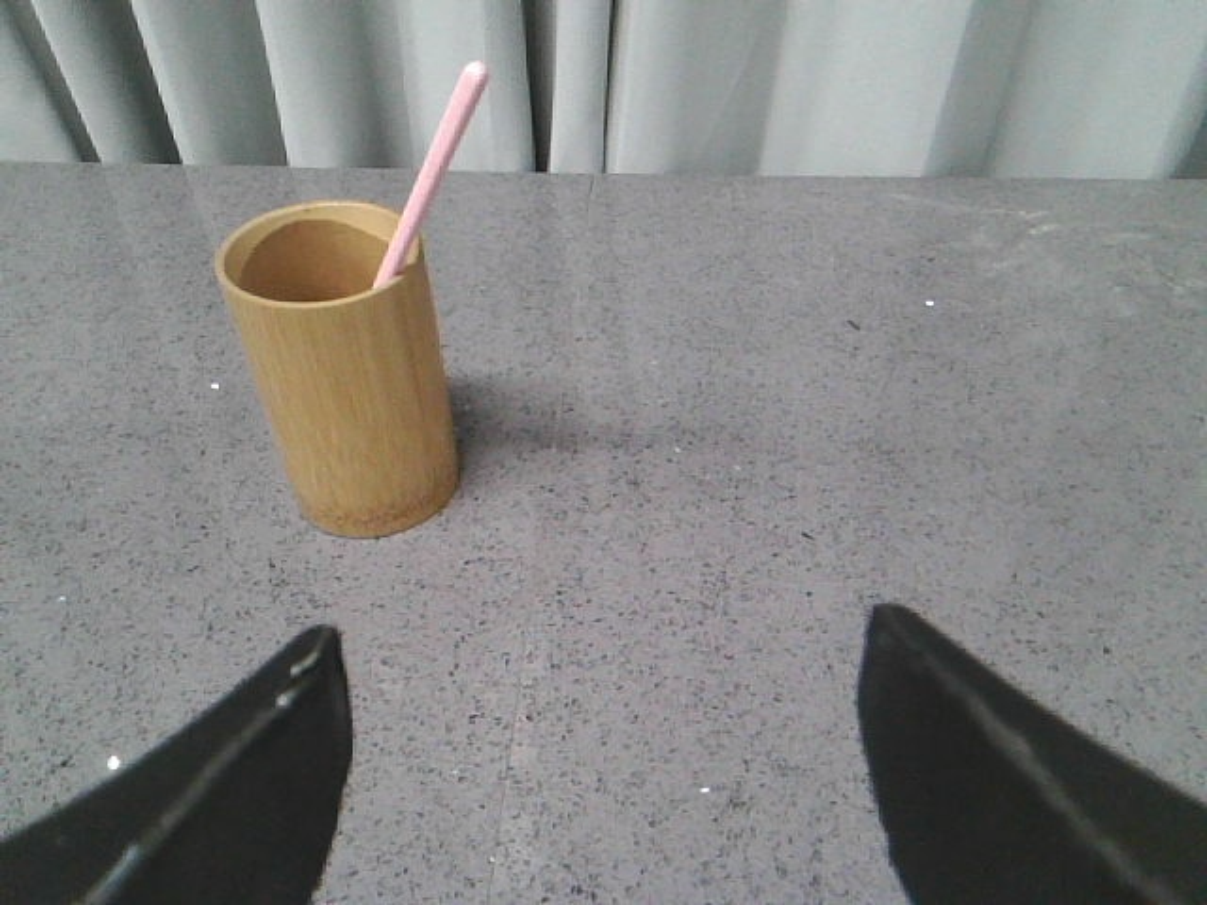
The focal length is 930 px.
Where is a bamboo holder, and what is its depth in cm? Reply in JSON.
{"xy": [346, 359], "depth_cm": 35.2}
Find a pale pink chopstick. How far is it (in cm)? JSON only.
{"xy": [472, 83], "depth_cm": 28.7}
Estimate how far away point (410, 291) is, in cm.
35.7
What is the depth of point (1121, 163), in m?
0.678
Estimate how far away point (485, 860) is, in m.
0.317
